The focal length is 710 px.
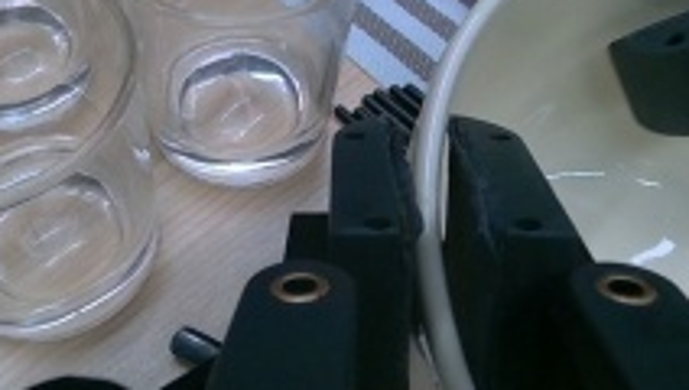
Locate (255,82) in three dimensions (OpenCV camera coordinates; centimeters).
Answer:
(-2.4, -3.1, 19.2)

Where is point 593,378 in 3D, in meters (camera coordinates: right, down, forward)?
(0.022, 0.016, 0.062)

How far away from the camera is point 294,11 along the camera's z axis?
171mm

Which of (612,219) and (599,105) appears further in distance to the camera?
(612,219)

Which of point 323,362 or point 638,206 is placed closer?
point 323,362

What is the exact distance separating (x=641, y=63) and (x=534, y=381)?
5.5 cm

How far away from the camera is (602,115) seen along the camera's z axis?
5.88 inches

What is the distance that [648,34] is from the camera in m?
0.11

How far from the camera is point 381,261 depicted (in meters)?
0.08

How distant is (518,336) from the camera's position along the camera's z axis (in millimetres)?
76

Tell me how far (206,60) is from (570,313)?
13.7cm

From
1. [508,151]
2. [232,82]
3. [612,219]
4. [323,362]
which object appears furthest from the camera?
[232,82]

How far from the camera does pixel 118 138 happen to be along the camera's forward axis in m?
0.15

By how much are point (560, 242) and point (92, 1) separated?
140mm

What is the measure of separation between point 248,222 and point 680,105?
0.500ft

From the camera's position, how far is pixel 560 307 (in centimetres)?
7.0

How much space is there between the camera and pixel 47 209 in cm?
15.0

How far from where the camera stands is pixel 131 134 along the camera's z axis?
163 mm

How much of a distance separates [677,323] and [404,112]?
203 mm

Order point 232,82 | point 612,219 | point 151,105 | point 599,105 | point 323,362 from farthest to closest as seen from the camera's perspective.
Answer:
1. point 151,105
2. point 232,82
3. point 612,219
4. point 599,105
5. point 323,362

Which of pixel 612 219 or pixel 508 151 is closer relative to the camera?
pixel 508 151

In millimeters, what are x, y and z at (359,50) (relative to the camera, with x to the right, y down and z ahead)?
(6, -58, 278)

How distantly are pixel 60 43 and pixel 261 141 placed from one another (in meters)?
0.07
